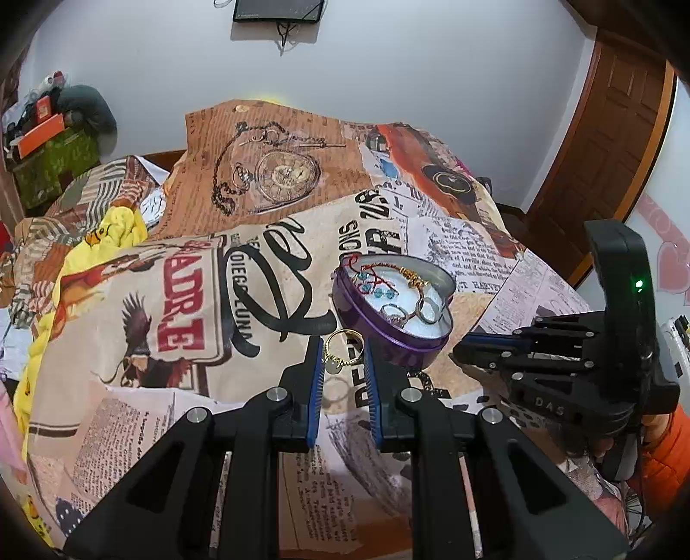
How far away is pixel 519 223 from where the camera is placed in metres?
1.84

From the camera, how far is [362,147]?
21.55 inches

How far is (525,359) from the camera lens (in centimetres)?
13.5

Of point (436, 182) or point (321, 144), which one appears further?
point (436, 182)

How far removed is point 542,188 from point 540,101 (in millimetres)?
723

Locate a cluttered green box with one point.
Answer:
(51, 168)

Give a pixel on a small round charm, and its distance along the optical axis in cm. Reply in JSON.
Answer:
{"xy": [340, 353], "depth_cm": 19.1}

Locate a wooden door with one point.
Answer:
[604, 150]

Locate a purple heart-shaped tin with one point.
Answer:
(383, 340)

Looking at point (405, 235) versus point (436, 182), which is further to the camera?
point (436, 182)

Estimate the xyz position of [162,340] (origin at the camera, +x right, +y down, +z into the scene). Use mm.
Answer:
(-138, 47, 161)

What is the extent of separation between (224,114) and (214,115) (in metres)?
0.03

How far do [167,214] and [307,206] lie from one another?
28.0 cm

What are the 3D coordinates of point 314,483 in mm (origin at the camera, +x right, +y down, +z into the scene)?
(-16, 107, 106)

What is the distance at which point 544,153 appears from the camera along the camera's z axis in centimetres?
150.5

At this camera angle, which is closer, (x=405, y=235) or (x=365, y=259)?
(x=365, y=259)

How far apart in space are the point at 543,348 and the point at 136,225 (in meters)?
0.61

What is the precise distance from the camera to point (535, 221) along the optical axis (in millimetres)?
1736

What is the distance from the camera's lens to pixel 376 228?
0.936 ft

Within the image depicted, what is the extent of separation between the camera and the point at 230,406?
13.6 centimetres

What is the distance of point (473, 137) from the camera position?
139.2 cm

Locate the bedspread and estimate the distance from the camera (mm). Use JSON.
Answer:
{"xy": [258, 258], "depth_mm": 238}
